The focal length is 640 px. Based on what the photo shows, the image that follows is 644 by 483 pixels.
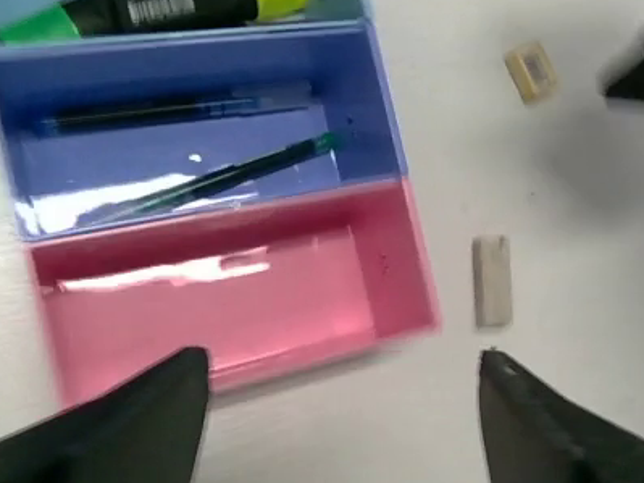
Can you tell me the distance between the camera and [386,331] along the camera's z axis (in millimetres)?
342

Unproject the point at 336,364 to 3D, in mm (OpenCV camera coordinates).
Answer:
(8, 69, 351)

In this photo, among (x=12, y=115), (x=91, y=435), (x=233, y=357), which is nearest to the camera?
(x=91, y=435)

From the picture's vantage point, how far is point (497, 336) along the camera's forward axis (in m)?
0.384

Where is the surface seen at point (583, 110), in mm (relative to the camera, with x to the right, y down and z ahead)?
(179, -89, 428)

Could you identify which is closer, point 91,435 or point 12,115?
point 91,435

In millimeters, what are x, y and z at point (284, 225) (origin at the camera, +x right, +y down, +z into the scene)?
(-19, -8, 335)

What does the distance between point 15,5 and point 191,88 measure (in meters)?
0.092

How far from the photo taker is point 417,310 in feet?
1.007

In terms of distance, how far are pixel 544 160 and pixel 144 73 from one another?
0.834 feet

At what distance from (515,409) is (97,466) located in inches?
2.62

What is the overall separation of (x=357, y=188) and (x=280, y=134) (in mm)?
82

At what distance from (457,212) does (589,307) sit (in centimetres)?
11.4

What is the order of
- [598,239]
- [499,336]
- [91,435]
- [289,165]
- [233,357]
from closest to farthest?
[91,435], [233,357], [289,165], [499,336], [598,239]

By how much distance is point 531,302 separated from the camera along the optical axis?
0.394 meters

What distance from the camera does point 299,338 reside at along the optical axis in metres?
0.344

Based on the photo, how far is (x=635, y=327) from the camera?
1.363 feet

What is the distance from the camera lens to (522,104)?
41.4 cm

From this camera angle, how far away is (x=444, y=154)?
39.1 cm

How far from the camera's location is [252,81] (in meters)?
0.342

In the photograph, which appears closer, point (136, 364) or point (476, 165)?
point (136, 364)

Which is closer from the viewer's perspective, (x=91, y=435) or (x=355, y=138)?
(x=91, y=435)

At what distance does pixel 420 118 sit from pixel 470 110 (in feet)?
0.119
